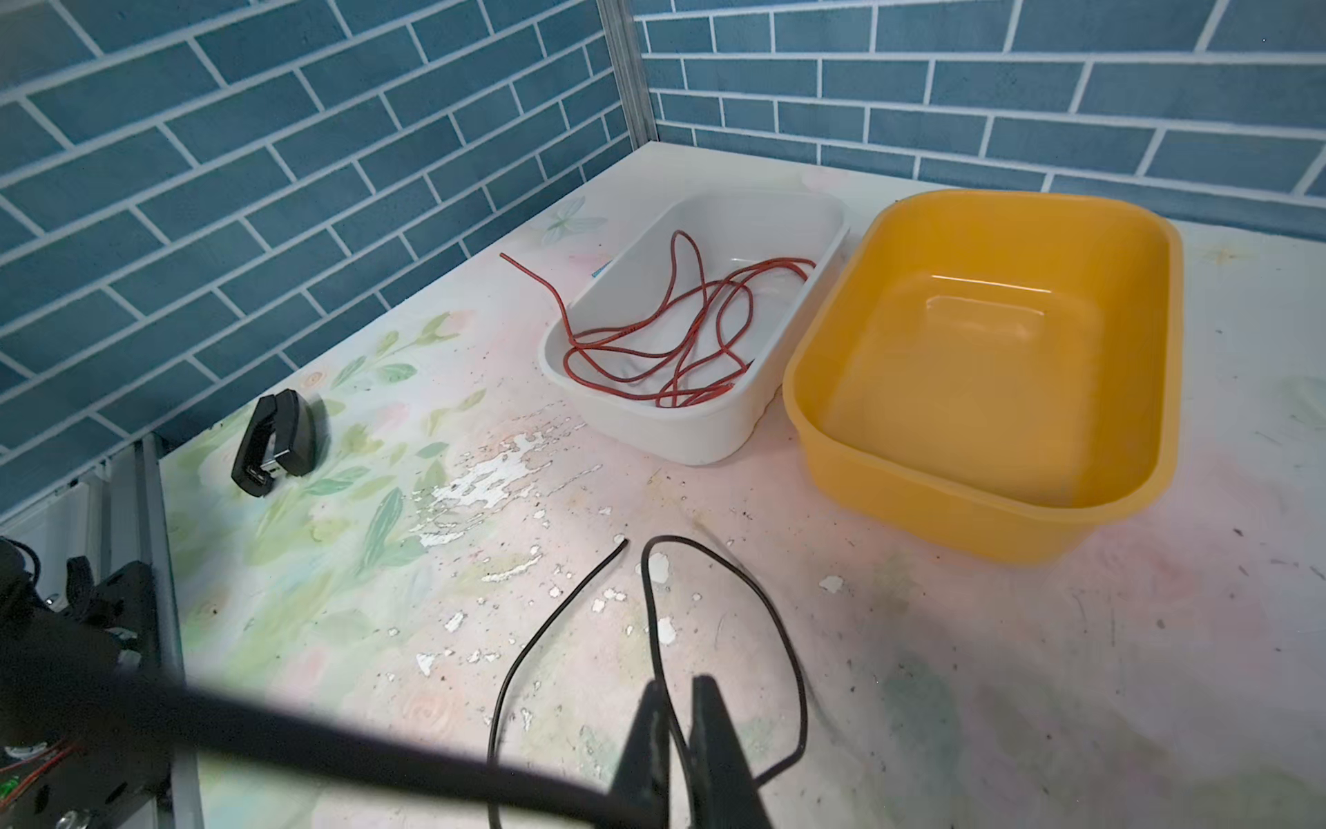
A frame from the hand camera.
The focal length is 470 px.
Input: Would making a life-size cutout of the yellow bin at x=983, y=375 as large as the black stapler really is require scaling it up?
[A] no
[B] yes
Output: A
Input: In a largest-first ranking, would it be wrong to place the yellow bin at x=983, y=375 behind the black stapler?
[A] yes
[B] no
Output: A
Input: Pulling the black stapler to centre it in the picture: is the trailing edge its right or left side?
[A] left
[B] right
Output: A
